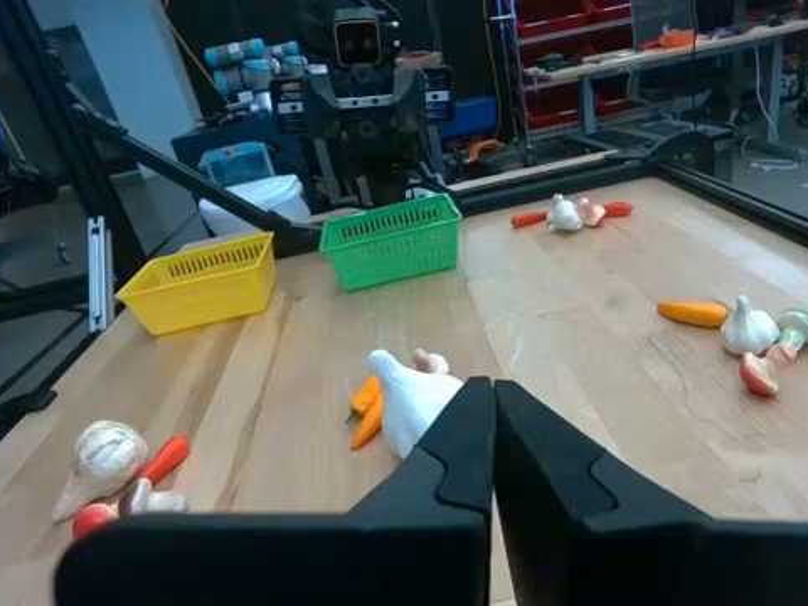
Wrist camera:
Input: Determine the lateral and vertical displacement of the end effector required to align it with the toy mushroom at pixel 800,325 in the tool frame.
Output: In the tool frame, pointing the fingers straight at the toy mushroom at pixel 800,325 calls for a shift of 22.0 cm right and 8.0 cm down.
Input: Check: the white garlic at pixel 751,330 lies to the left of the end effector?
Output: no
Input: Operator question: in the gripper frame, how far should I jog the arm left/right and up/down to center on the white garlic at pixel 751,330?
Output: The gripper should go 18.9 cm right and 8.4 cm down.
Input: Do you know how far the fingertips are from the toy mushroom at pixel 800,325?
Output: Distance is 32.9 cm.
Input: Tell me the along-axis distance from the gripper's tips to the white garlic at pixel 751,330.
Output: 23.2 cm in the pointing direction.
